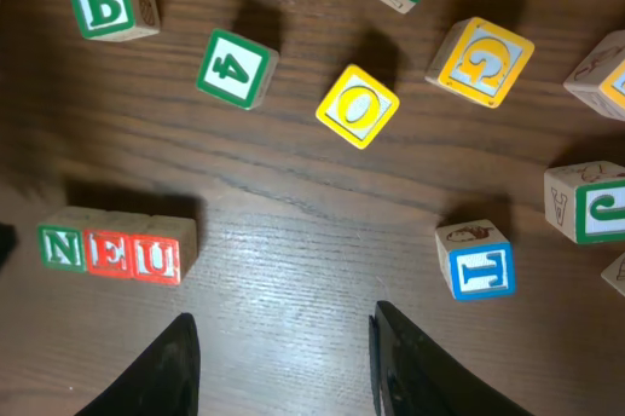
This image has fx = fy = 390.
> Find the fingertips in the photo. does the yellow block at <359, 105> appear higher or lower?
The yellow block at <359, 105> is higher in the photo.
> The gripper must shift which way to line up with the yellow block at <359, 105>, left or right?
In the photo, the yellow block at <359, 105> is found to the right of the gripper.
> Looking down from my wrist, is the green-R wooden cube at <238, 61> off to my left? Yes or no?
yes
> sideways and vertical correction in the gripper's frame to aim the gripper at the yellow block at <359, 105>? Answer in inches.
The in-plane displacement from the gripper axis to the yellow block at <359, 105> amounts to 1.5 in to the right and 1.3 in up.
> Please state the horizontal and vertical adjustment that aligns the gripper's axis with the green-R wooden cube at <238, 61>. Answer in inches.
The sideways and vertical offset from the gripper's axis to the green-R wooden cube at <238, 61> is 0.7 in to the left and 2.1 in up.
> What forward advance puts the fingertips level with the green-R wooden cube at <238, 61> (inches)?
The gripper's remaining advance to be level with the green-R wooden cube at <238, 61> is 4.9 in.
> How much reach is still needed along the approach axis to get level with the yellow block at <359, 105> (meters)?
The forward offset of the yellow block at <359, 105> from the gripper's fingertips along the gripper's axis is 0.113 m.
